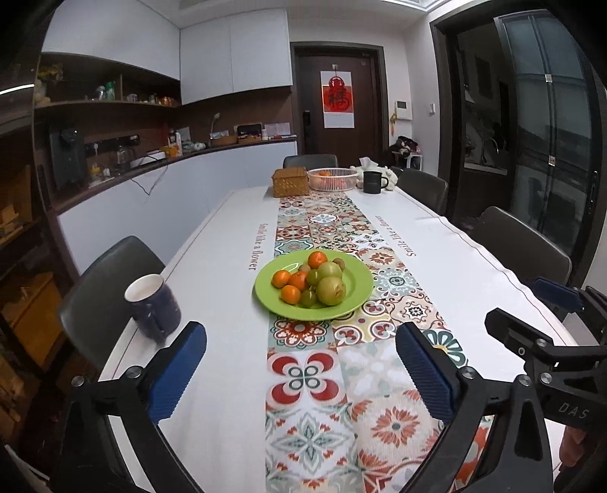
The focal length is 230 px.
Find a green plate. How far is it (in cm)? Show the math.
Location: (357, 278)
Endpoints: (255, 289), (373, 280)
Size in the image = √((373 - 255)² + (289 - 280)²) = 118 px
True size ≈ 21.5 cm
Distance from the camera = focal length × true size / size in the image = 230 × 21.5 / 118 = 41.9 cm
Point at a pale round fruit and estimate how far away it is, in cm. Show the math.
Location: (332, 288)
Endpoints: (316, 294), (345, 288)
Size in the image = √((345 - 316)² + (294 - 288)²) = 30 px
True size ≈ 4.8 cm
Distance from the camera = focal length × true size / size in the image = 230 × 4.8 / 30 = 36.8 cm
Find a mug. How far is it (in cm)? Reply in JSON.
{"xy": [156, 314], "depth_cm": 31.3}
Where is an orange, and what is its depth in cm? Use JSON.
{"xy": [289, 293], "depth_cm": 38.3}
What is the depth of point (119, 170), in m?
1.096
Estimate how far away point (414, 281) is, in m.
0.430
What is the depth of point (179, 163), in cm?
143.7
